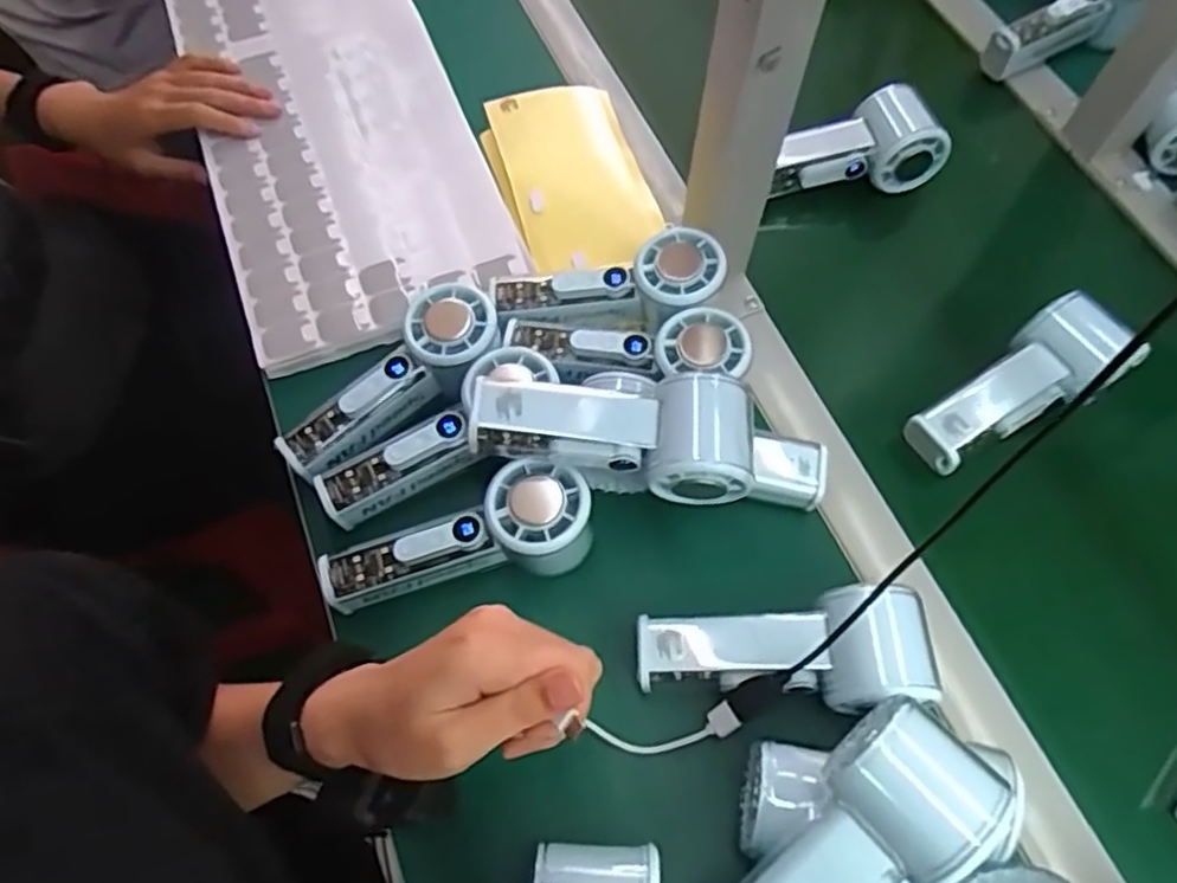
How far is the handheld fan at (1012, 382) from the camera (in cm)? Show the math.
Opposite edges: (924, 461), (1107, 311)
Actual size ≈ 15.0 cm
Size in pixels = sqrt((1107 - 924)^2 + (461 - 311)^2) = 237 px
Focal length ≈ 790 px
Depth = focal length * actual size / size in pixels = 790 * 15.0 / 237 = 50.0 cm
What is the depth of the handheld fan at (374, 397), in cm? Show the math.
Opposite edges: (485, 293), (305, 480)
Actual size ≈ 15.8 cm
Size in pixels = sqrt((485 - 305)^2 + (480 - 293)^2) = 260 px
Depth = focal length * actual size / size in pixels = 790 * 15.8 / 260 = 48.0 cm
